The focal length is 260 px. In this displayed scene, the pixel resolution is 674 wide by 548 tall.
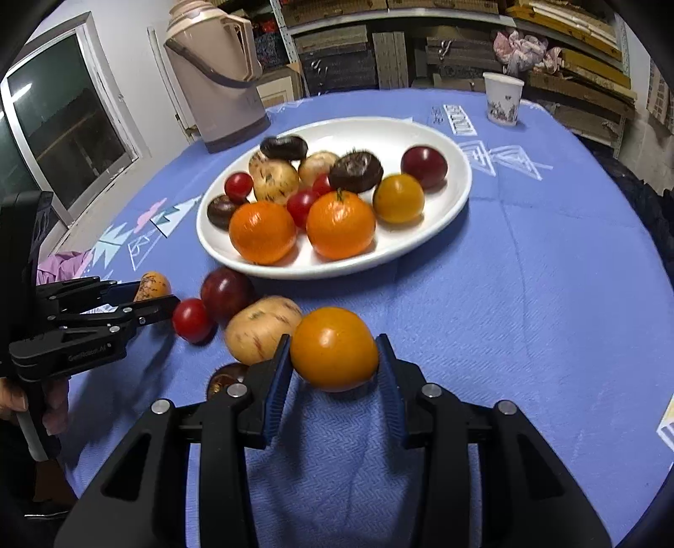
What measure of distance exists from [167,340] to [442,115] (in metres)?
0.492

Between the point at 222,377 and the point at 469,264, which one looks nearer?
the point at 222,377

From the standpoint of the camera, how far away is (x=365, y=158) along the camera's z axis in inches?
6.70

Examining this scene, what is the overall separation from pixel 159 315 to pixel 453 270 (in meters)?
0.209

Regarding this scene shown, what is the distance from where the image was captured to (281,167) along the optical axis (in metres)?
0.213

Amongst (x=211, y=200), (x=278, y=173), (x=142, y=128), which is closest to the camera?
(x=278, y=173)

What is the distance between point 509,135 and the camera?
0.275 meters

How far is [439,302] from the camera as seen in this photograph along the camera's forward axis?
5.91 inches

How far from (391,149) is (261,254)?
0.199m

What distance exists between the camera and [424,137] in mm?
239

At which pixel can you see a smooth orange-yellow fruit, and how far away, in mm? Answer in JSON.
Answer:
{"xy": [334, 348], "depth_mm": 100}

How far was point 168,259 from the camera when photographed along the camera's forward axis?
0.830 ft

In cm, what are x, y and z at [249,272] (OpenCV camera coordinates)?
(-5.2, -0.3, 15.5)

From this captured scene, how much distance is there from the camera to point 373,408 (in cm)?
12.1

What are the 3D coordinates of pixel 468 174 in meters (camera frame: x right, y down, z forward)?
(0.106, -0.081, 0.172)

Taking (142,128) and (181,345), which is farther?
(142,128)

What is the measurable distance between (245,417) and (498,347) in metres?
0.133

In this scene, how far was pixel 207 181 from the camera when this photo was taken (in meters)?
0.361

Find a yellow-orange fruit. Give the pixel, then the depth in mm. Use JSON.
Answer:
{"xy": [398, 198], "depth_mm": 167}
